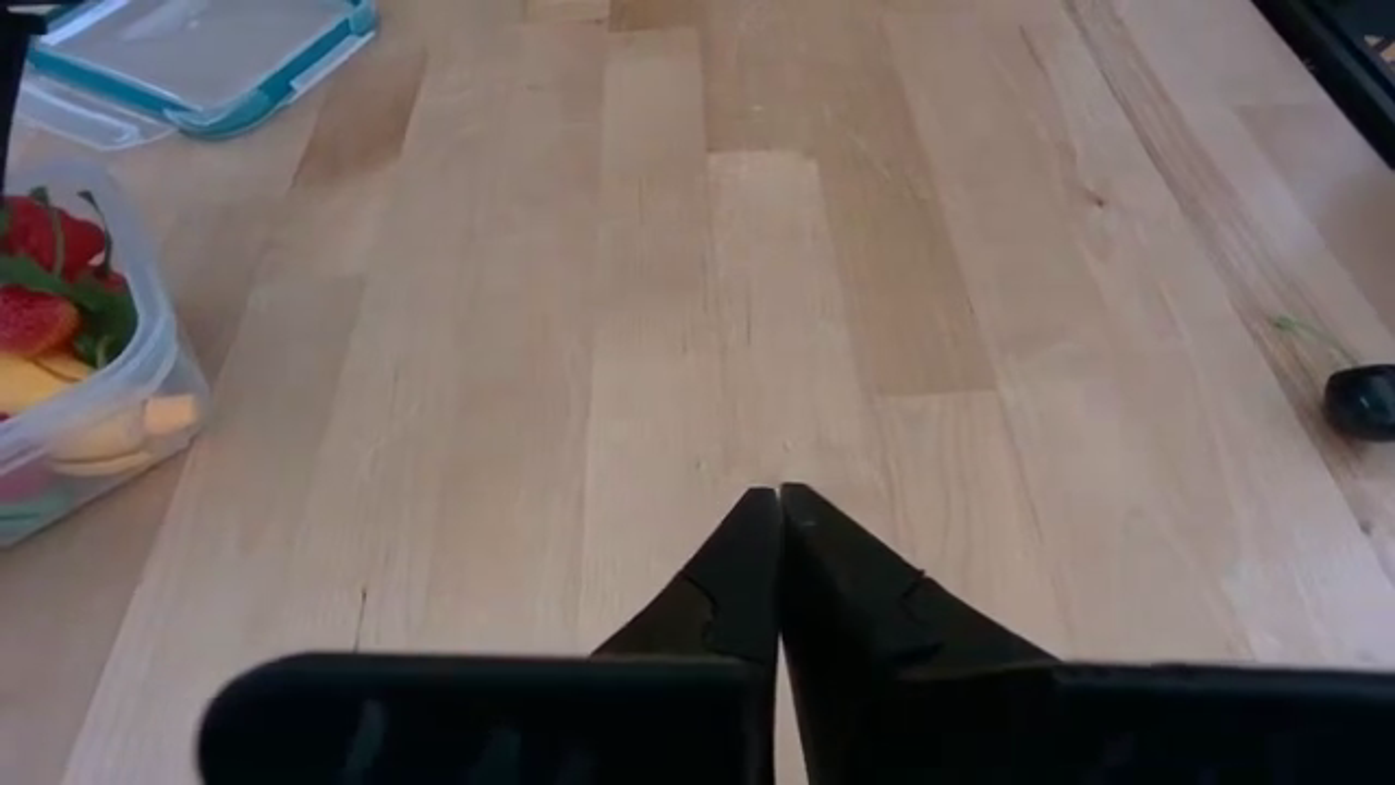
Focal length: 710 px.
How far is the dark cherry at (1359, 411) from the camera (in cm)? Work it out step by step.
True size ~ 2.2 cm
Edges: (1359, 367), (1359, 437)
Size in pixels = 437 - 367 = 70 px
Distance from the camera = focal length * true size / size in pixels = 710 * 2.2 / 70 = 22.3 cm
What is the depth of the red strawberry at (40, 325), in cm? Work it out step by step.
True size ~ 1.9 cm
Edges: (40, 293), (40, 352)
Size in pixels = 352 - 293 = 59 px
Distance from the camera = focal length * true size / size in pixels = 710 * 1.9 / 59 = 22.9 cm
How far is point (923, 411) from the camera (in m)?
0.24
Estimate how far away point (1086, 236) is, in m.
0.28
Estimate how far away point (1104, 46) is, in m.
0.34
